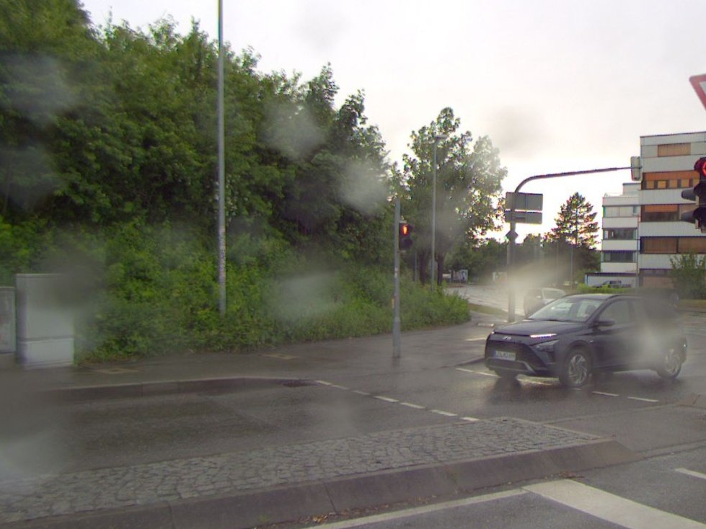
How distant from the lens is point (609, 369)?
451 inches

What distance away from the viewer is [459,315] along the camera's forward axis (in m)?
25.3

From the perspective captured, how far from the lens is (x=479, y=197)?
155 ft

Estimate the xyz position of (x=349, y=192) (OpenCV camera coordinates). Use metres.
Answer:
(-0.04, -2.34, 24.41)

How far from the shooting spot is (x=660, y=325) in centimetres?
1212

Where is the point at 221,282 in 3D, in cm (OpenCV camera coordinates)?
(-285, 40, 1637)

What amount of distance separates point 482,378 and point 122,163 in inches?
423

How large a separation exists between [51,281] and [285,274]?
7.92m

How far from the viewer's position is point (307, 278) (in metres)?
20.8

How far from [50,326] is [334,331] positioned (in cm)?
768

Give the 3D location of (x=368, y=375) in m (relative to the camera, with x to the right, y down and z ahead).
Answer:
(0.29, 1.76, 11.65)

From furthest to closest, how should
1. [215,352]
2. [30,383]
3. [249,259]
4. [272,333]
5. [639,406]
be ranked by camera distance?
[249,259]
[272,333]
[215,352]
[30,383]
[639,406]

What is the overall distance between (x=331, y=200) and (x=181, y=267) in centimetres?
793

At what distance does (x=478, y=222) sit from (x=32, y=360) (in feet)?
122

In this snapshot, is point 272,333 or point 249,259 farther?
point 249,259

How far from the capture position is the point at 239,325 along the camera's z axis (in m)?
15.9

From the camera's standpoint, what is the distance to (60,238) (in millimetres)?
15882

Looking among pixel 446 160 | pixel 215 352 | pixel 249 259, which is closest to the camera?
pixel 215 352

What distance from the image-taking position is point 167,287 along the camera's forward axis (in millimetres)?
15250

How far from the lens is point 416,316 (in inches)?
877

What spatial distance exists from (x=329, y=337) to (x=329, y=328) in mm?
633

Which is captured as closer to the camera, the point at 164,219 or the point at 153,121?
the point at 153,121

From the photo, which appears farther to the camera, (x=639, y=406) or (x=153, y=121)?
(x=153, y=121)
